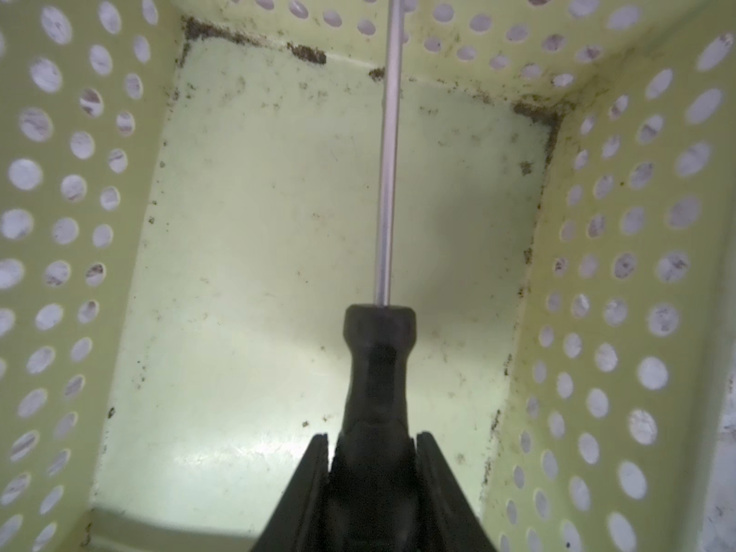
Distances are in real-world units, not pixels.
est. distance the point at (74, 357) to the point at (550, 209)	21cm
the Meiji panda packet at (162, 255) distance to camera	Not visible
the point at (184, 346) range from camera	15cm
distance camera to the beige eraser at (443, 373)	Beige eraser not found
